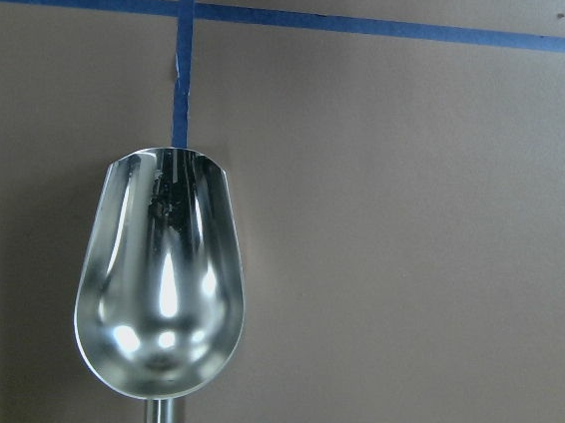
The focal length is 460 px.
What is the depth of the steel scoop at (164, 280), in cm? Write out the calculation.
Real span ≈ 15.3 cm
Edge pixels: (144, 398), (188, 149)
Span in pixels = √((188 − 144)² + (398 − 149)²) = 253 px
Distance from the camera = focal length × real span ÷ span in pixels = 460 × 15.3 ÷ 253 = 27.8 cm
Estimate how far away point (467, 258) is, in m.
0.330
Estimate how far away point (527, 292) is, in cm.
33.7
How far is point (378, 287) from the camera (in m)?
0.325
